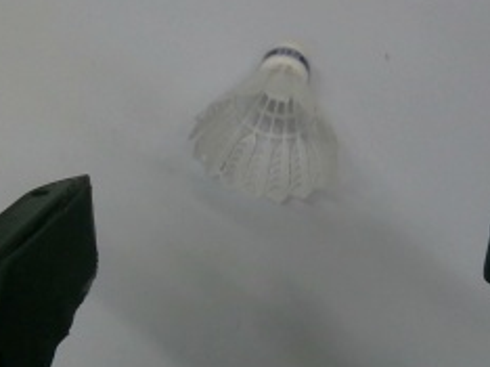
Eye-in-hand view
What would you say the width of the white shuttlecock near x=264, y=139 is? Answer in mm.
69 mm
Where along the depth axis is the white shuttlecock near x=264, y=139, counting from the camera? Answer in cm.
23.3 cm
